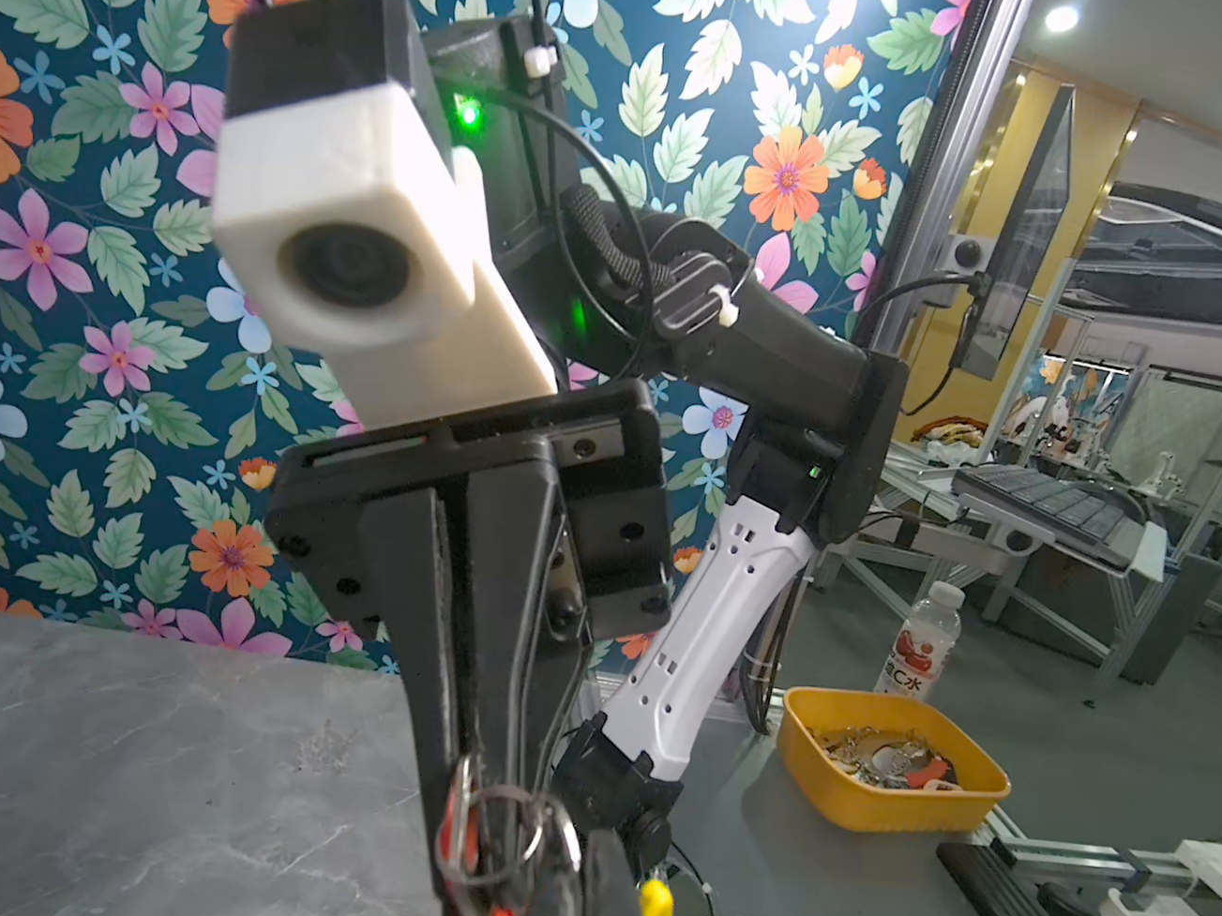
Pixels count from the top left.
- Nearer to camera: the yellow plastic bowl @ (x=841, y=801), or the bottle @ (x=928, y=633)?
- the yellow plastic bowl
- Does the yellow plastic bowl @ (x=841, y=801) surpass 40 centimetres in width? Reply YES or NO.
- NO
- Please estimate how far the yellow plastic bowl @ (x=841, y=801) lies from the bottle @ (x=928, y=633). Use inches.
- around 12.1 inches
